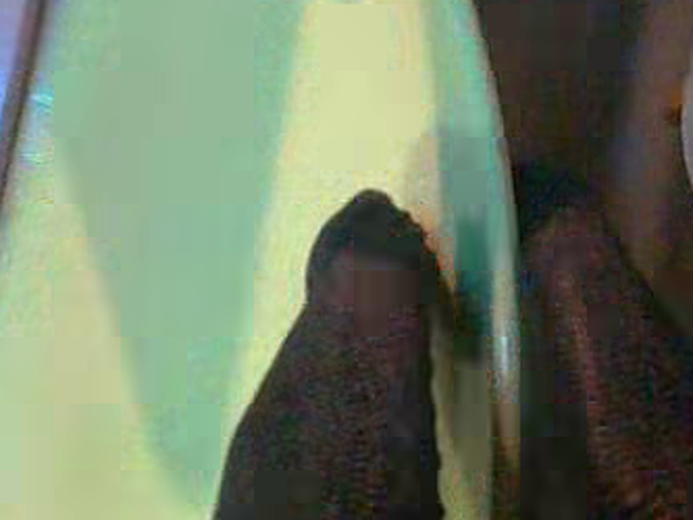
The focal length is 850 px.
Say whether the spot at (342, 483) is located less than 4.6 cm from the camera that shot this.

no

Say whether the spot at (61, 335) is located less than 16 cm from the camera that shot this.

no

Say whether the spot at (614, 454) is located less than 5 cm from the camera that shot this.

no

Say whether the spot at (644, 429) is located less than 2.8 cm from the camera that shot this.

no

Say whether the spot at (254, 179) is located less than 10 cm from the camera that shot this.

no

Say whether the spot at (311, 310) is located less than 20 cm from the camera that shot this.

yes

